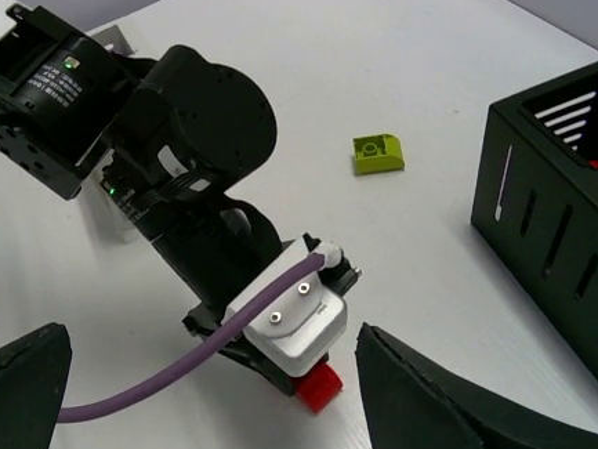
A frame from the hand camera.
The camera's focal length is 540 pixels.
Where, left or right, would the black box seen at 576,180 be in a top-bottom flipped copy of the picture?
A) left B) right
B
After the wrist spins the camera 180 degrees about its viewing axis, where does the black box seen at 576,180 appear, left or right?
A) right B) left
B
